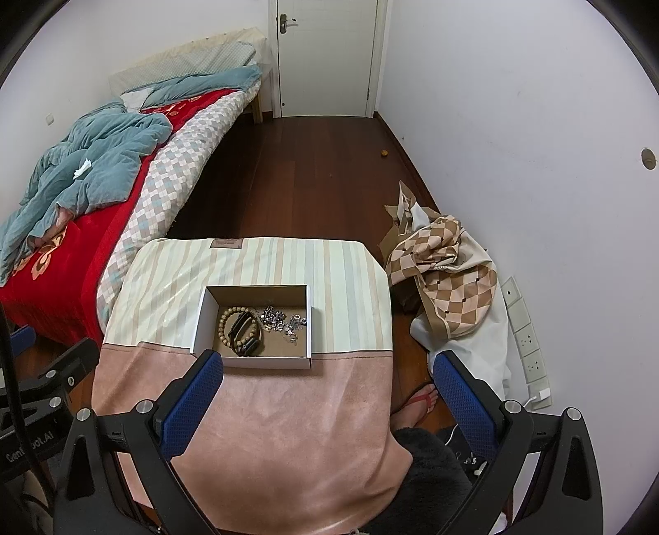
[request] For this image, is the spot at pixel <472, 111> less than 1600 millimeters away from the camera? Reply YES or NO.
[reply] YES
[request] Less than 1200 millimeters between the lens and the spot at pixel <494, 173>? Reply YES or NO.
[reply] YES
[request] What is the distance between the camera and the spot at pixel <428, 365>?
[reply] 796 millimeters
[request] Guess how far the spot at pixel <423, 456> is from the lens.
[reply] 353 millimeters
